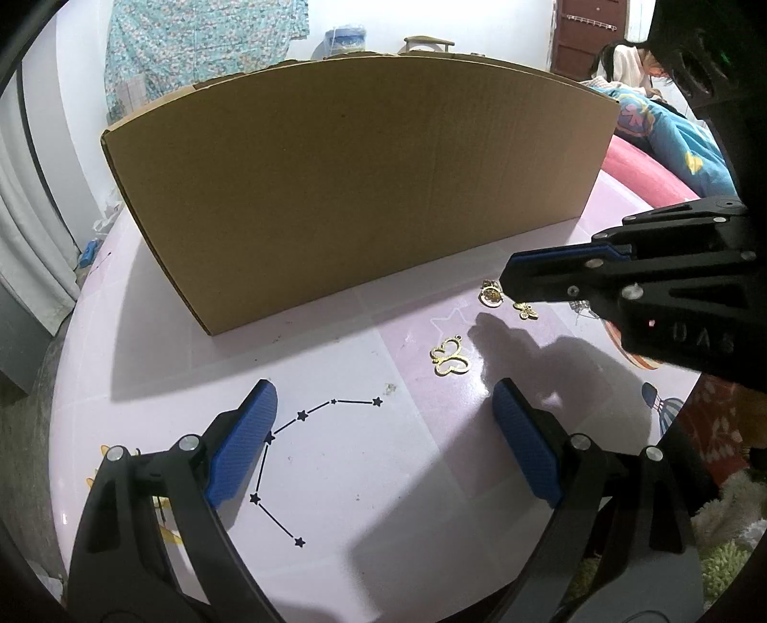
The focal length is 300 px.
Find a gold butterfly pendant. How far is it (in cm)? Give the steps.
Location: (449, 356)
Edges: (432, 362), (463, 353)
Apparent span = sqrt((463 - 432)**2 + (362 - 353)**2) = 32 px
Real span ~ 1.5 cm
Depth = focal length * real span / apparent span = 300 * 1.5 / 32 = 14.1 cm
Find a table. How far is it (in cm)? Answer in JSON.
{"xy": [336, 479], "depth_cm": 10.0}
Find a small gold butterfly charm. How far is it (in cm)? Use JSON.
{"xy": [526, 310], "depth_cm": 15.1}
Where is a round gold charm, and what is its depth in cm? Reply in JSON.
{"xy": [492, 294], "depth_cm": 15.9}
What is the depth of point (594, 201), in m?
0.23
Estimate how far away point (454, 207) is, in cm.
14.7
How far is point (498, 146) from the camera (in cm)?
12.5
